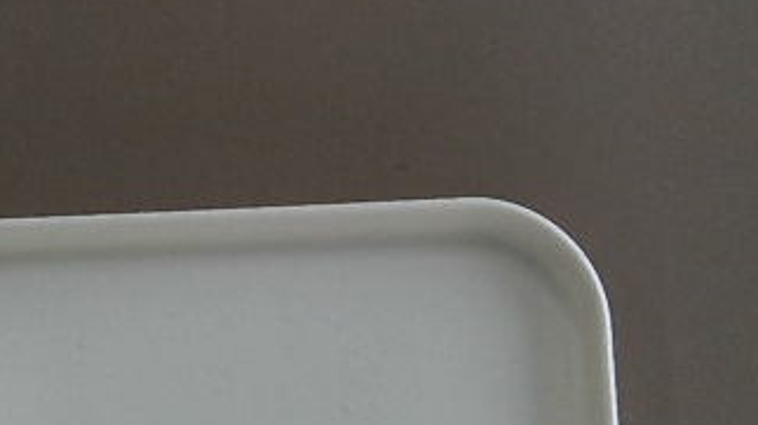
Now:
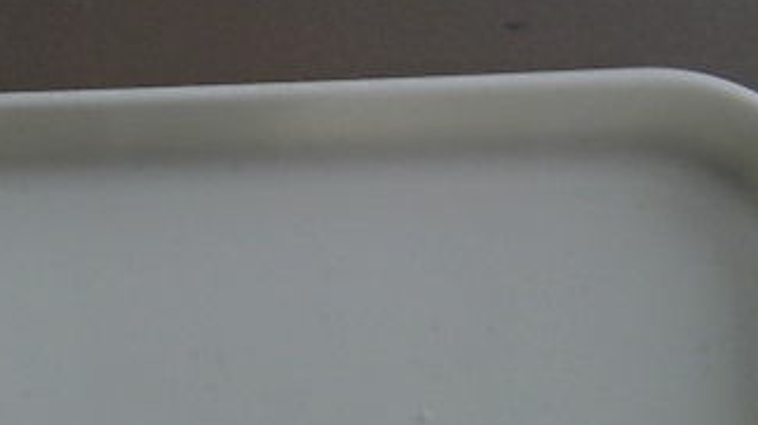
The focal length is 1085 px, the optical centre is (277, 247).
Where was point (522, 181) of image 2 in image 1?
[403, 265]
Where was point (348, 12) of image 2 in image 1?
[299, 162]
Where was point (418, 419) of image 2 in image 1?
[342, 409]
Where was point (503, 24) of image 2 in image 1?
[392, 169]
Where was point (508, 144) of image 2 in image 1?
[394, 243]
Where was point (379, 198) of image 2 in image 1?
[318, 276]
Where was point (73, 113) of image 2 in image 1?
[133, 226]
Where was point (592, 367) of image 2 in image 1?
[444, 377]
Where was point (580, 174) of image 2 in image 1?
[438, 261]
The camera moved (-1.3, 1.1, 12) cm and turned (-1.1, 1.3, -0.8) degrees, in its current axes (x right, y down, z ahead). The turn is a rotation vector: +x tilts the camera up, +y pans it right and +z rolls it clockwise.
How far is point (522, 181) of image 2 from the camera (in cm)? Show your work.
Same point in image 1: (403, 265)
Lens distortion: small
With the camera's turn undone = (403, 265) rotated by (1.1, -1.3, 0.8) degrees = (378, 246)
Disparity in x = 378 - 522 = -144 px
Pixels from centre = 378 - 277 = 101 px
Depth = (focal length * move right - pixels from centre * move ahead) / disparity = (1085 * (-1.3) - 101 * 12) / (-144) = (-1410.5 - 1212) / (-144) = -2622.5 / (-144) = 18.2 cm
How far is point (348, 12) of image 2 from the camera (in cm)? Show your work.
Same point in image 1: (299, 162)
Lens distortion: small
With the camera's turn undone = (299, 162) rotated by (1.1, -1.3, 0.8) degrees = (276, 141)
Disparity in y = 141 - 12 = 129 px
Pixels from centre = 141 - 247 = -106 px
Depth = (focal length * move down - pixels from centre * move ahead) / disparity = (1085 * 1.1 - (-106) * 12) / 129 = (1193.5 - (-1272)) / 129 = 2465.5 / 129 = 19.1 cm
